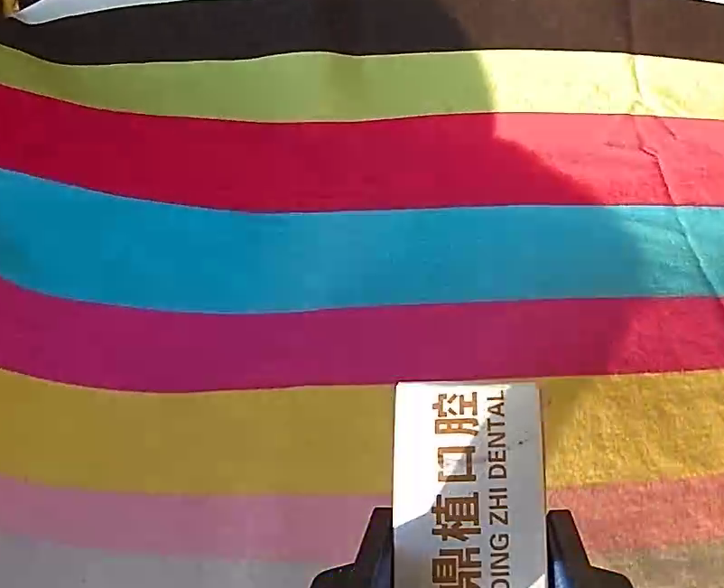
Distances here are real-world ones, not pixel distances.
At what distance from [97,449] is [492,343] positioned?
0.170m

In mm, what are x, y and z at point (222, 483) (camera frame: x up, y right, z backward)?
(-66, -53, -190)

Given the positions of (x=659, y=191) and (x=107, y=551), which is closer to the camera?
(x=107, y=551)

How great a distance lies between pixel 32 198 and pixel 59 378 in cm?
11.2

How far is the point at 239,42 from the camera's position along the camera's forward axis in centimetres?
31.6

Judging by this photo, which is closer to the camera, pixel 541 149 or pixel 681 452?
pixel 681 452

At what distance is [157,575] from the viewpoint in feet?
0.542

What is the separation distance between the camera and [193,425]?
8.39 inches

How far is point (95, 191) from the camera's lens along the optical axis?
0.288 meters

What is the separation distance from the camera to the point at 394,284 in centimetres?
25.4

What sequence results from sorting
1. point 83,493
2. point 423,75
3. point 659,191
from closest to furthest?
point 83,493 < point 659,191 < point 423,75

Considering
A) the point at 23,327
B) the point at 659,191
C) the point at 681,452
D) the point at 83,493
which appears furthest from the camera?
the point at 659,191

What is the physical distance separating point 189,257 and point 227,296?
3.3 cm

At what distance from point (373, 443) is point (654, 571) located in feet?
0.345

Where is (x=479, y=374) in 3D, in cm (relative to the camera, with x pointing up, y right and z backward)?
(-3.1, 4.5, -20.8)

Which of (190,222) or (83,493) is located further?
(190,222)

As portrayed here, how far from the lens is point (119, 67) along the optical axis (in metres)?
0.327

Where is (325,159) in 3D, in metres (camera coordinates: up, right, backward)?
(0.075, -0.022, -0.307)

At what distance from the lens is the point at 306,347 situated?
0.771 feet

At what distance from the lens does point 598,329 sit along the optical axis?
216 mm

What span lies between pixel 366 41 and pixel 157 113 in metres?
0.133

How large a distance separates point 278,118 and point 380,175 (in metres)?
0.074

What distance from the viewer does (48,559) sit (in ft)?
0.568
